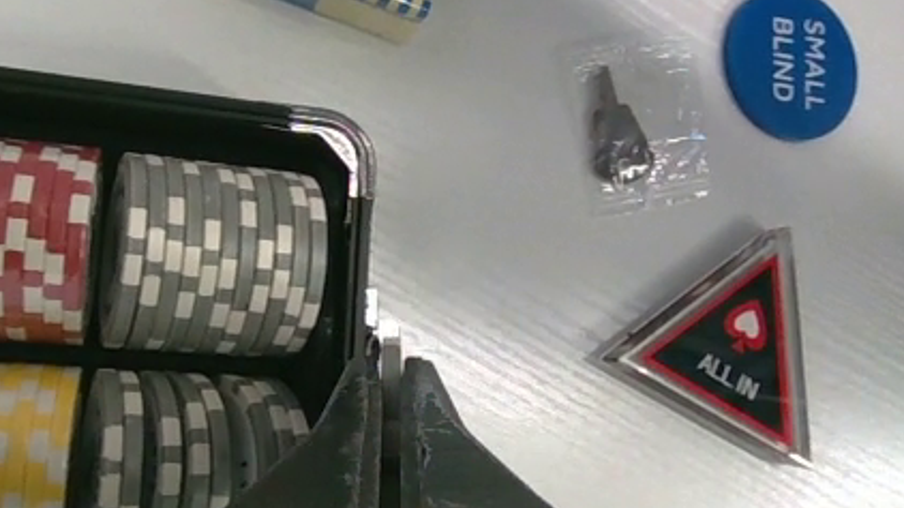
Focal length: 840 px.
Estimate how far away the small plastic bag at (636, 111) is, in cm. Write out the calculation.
Actual size ≈ 5.0 cm
Edge pixels: (626, 39), (651, 208)
Size in pixels = √((651 - 626)² + (208 - 39)²) = 171 px
Depth = focal length · actual size / size in pixels = 840 · 5.0 / 171 = 24.6 cm
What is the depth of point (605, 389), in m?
0.231
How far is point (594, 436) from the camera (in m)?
0.229
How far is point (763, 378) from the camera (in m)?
0.240
